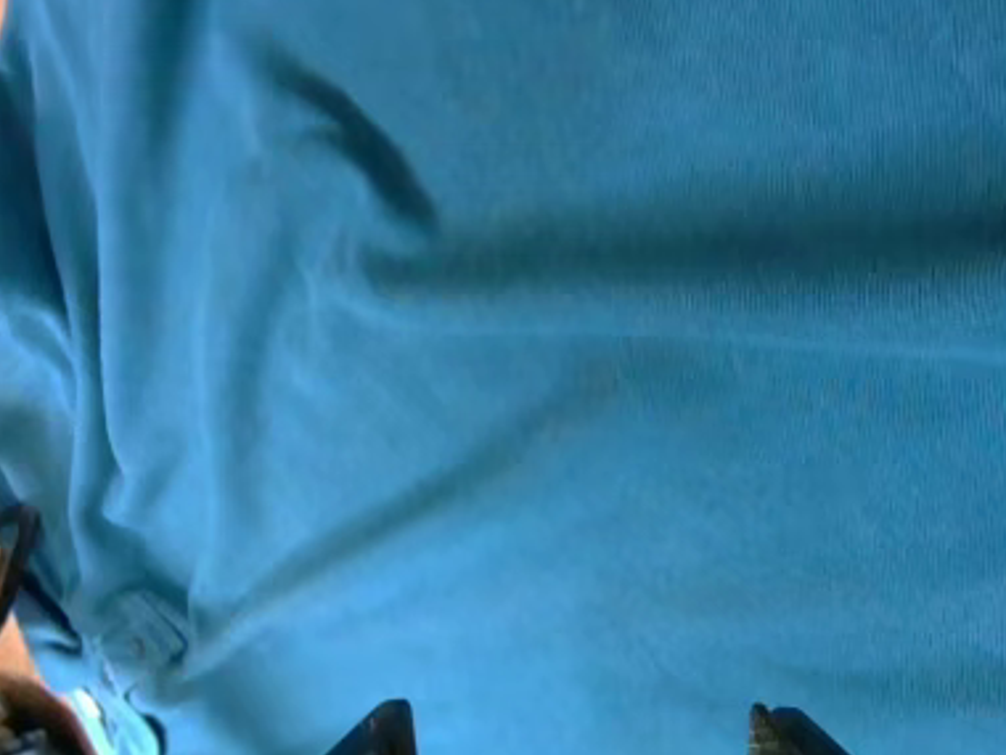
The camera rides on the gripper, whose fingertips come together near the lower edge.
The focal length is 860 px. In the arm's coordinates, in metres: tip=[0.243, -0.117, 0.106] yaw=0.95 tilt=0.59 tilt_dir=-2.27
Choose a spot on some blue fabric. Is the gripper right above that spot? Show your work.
Blue fabric: pixel (631, 343)
Spot straight below the gripper: (913, 419)
Error right in the image ≈ -0.074 m
Error up in the image ≈ 0.005 m
Image right, in the arm's axes = (cos(yaw), sin(yaw)) = (cos(0.95), sin(0.95)) = (0.582, 0.813)
Image up, in the arm's axes = (-sin(yaw), cos(yaw)) = (-0.813, 0.582)
Move = error right · image right + error up · image up = -0.074 · (0.582, 0.813) + 0.005 · (-0.813, 0.582) = (-0.047, -0.057) m
New position = tip + move = (0.243, -0.117) + (-0.047, -0.057) = (0.196, -0.174) m
Length of the move = √((-0.047)² + (-0.057)²) = 0.074 m
Lined up (within 0.02 m)? 0.074 ≥ 0.02, so no
